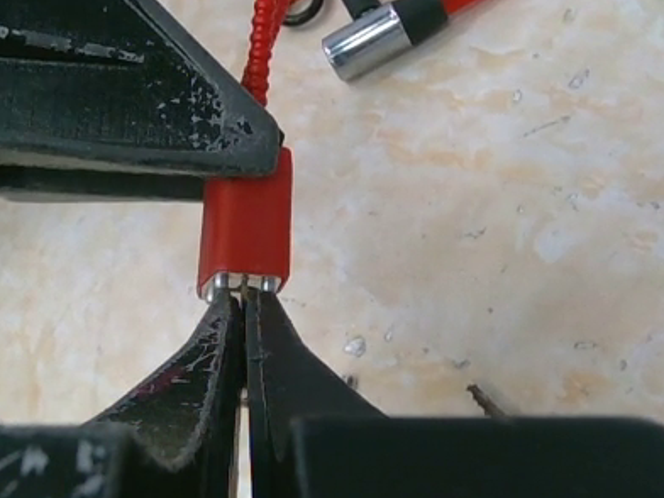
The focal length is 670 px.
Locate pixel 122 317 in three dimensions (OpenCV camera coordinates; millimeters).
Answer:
(-108, 36, 337)

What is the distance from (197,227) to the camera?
34.3 cm

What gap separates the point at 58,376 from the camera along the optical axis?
1.110 feet

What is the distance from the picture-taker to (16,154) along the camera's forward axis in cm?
12.8

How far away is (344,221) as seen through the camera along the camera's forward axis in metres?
0.305

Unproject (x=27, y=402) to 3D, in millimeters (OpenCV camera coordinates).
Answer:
(-160, 81, 339)

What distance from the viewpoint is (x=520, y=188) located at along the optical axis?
0.899ft

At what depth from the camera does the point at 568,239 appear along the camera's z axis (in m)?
0.256

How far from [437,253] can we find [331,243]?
5.1 centimetres

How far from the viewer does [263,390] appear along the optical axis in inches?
3.52

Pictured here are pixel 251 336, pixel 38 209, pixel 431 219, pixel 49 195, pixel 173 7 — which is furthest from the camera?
pixel 173 7

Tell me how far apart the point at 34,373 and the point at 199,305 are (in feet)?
0.353

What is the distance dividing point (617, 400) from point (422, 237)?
0.314 ft

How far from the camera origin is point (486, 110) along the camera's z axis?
0.979ft

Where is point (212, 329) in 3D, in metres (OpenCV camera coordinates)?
(-0.021, 0.014, 0.116)

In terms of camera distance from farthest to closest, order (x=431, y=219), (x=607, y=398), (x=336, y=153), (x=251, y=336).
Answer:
(x=336, y=153) > (x=431, y=219) > (x=607, y=398) > (x=251, y=336)

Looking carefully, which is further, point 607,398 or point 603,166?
point 603,166

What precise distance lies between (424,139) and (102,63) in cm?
19.3

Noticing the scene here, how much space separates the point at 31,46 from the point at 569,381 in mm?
195

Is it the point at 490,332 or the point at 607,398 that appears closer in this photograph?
the point at 607,398

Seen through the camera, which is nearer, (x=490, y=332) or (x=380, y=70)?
(x=490, y=332)

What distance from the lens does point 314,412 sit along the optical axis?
0.268 ft

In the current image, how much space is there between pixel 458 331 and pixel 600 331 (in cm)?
4.9
